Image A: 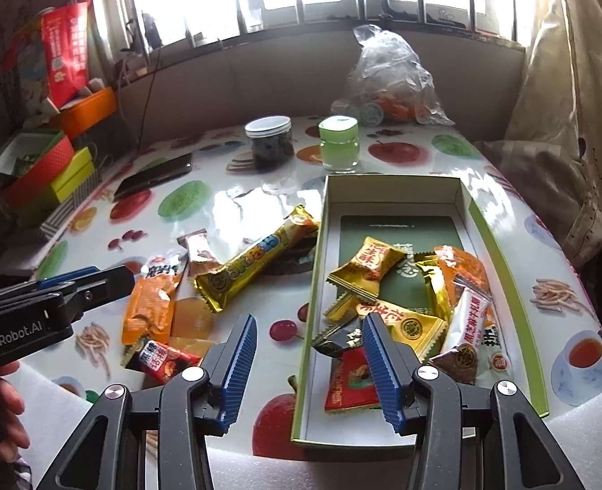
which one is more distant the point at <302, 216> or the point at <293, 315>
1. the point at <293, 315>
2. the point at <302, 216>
2
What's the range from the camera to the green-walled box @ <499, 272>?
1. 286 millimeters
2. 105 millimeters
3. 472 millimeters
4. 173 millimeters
4
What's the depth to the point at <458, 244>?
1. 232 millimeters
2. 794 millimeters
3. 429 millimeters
1
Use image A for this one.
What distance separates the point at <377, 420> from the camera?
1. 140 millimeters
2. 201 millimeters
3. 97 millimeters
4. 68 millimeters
1
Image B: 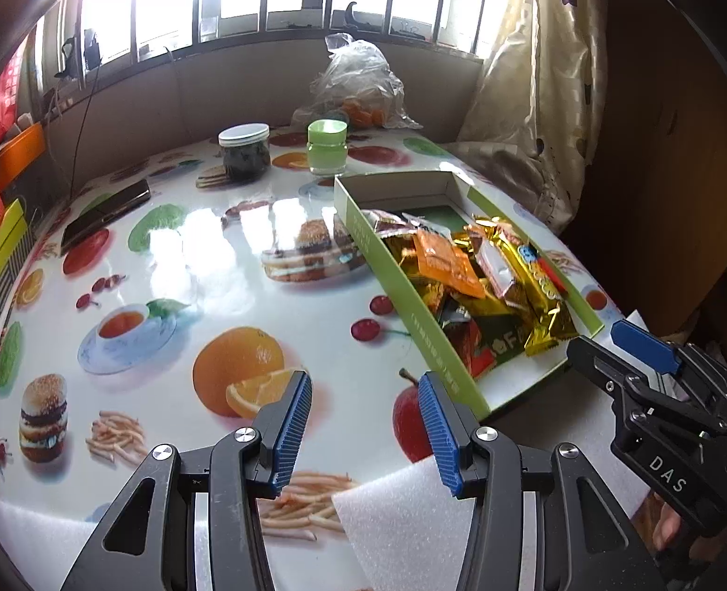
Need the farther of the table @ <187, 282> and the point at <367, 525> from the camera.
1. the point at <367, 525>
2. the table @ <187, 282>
2
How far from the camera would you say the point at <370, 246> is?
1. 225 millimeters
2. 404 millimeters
1
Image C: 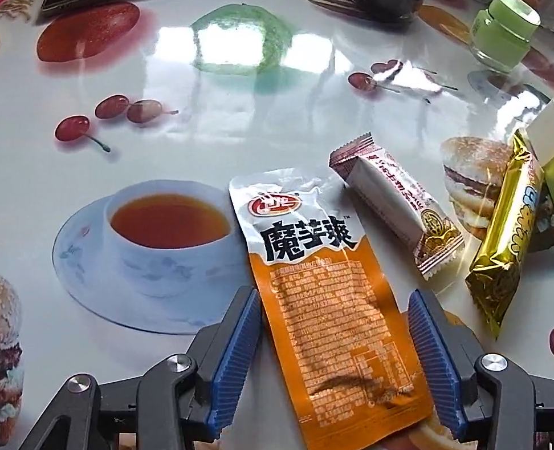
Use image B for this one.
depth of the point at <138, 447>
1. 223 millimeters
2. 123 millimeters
2
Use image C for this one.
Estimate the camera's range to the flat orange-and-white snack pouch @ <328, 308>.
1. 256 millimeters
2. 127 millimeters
2
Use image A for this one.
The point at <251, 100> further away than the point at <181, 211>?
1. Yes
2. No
1
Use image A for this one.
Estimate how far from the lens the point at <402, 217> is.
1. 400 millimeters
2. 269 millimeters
2
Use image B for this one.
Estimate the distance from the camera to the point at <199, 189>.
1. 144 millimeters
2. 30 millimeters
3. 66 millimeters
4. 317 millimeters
4
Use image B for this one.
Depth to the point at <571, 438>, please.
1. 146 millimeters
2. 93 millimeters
1
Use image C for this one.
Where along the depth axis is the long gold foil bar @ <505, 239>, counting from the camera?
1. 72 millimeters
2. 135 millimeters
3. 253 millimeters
2
